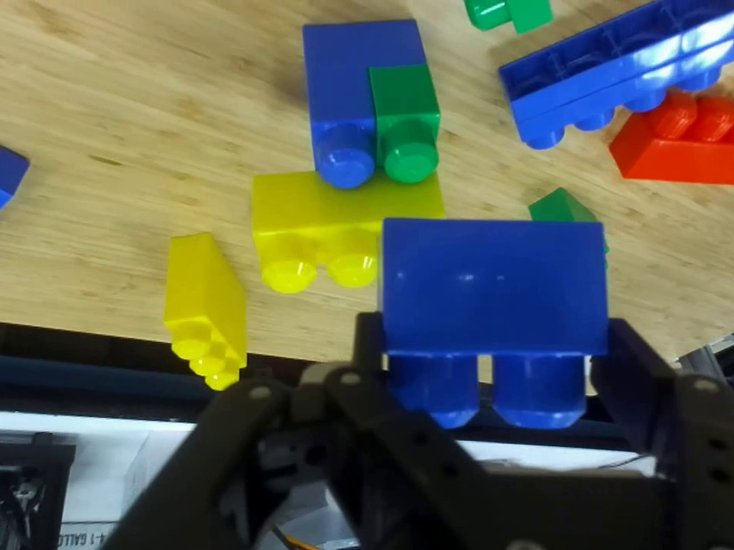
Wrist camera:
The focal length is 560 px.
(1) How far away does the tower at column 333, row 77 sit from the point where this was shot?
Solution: 0.284 metres.
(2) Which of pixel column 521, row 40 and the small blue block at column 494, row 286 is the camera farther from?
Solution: Pixel column 521, row 40.
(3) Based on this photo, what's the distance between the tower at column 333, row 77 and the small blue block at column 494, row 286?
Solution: 0.177 metres.
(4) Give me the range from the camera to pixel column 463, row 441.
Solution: 0.808 metres.
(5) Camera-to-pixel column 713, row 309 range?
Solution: 0.666 metres.
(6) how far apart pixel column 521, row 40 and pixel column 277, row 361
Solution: 0.521 metres.
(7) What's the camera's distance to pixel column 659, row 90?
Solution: 0.329 metres.
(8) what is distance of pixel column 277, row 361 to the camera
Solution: 0.733 metres.
